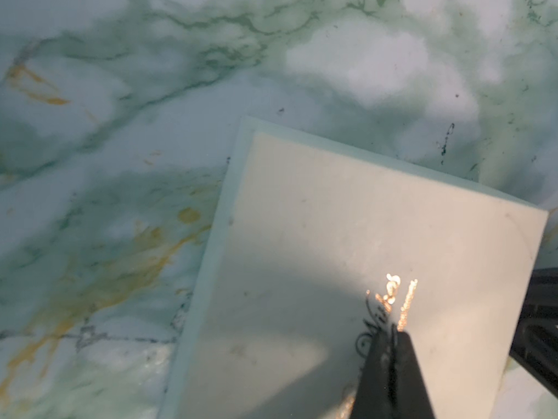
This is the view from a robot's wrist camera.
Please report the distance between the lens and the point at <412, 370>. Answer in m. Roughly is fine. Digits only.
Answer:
0.08
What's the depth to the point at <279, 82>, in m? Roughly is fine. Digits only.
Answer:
0.11
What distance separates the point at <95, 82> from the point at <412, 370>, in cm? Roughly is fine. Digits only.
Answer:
10
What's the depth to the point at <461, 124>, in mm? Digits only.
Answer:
124
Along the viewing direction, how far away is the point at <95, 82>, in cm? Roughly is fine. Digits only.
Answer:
10
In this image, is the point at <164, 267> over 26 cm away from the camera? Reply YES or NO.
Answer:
NO.
